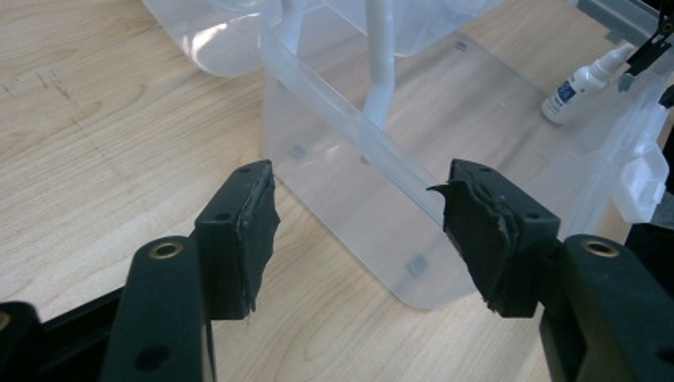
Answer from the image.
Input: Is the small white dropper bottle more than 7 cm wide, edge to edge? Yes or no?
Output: no
